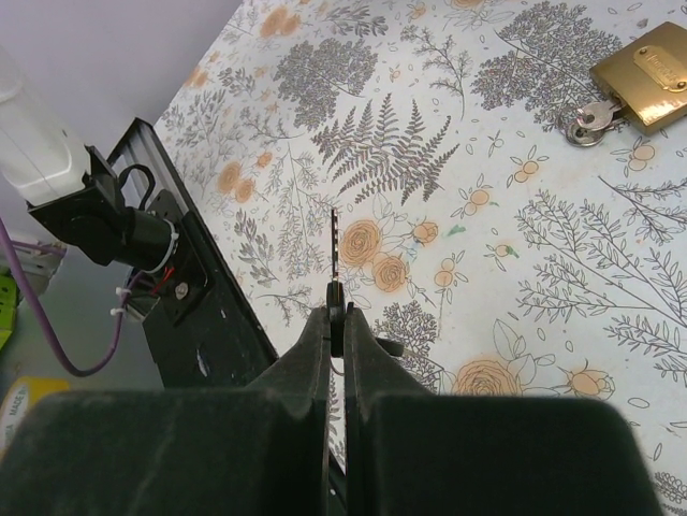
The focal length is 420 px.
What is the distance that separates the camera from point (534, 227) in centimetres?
26.0

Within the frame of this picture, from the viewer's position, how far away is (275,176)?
1.403 feet

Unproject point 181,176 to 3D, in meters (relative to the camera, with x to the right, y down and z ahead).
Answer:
(-0.209, -0.111, 0.542)

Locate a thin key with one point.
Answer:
(335,253)

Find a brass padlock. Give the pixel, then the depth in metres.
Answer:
[649,73], 0.231 metres

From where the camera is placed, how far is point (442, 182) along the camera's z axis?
30.9cm

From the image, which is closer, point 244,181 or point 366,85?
point 366,85

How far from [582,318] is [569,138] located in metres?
0.115

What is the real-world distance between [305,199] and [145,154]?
37.6 cm

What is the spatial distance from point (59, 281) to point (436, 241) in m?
0.656

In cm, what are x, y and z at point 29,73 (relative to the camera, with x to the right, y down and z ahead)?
(-43.3, -26.0, 57.5)

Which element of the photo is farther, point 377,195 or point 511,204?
point 377,195

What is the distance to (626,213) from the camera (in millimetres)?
232

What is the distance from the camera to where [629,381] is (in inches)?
8.18

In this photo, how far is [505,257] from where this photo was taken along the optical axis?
0.867 ft

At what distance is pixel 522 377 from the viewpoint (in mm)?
237

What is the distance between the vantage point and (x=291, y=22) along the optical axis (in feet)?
1.663

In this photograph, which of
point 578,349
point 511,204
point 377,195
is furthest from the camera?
point 377,195

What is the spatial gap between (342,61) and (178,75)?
37.3cm
